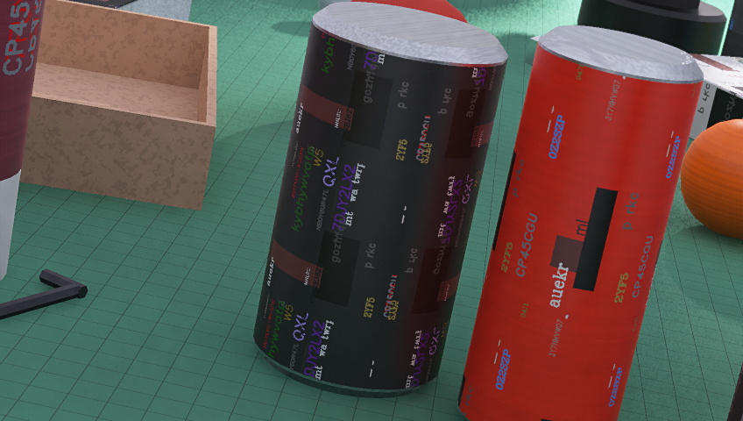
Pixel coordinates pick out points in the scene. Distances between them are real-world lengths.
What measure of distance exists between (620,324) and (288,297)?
0.362 feet

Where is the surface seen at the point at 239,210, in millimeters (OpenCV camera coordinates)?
(-57, 0, 770)

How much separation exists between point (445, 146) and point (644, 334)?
0.182m

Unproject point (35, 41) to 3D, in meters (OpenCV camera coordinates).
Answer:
(-0.115, -0.058, 0.612)

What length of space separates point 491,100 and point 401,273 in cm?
6.4

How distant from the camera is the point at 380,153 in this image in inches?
22.41

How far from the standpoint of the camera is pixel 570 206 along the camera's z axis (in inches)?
21.68

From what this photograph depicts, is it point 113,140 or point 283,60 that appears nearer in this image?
point 113,140

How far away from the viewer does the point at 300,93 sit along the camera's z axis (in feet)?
1.934

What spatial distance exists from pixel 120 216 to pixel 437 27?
0.196 m

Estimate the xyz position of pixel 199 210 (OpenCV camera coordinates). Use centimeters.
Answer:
(-7.3, 0.0, 75.8)

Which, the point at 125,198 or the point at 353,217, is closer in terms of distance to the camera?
the point at 353,217

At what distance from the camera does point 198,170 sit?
29.65 inches

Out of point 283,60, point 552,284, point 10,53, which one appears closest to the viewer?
point 552,284

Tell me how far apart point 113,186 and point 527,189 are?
0.249m

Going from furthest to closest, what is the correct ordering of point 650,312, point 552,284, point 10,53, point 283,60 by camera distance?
point 283,60, point 650,312, point 10,53, point 552,284

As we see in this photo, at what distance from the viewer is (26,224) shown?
0.698 meters

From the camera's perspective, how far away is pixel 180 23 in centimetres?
93.7

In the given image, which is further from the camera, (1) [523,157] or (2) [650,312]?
(2) [650,312]

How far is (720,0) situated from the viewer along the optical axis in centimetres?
168.8

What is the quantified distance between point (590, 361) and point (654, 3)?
0.816m

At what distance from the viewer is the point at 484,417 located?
578 millimetres

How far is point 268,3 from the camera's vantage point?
1.233 meters
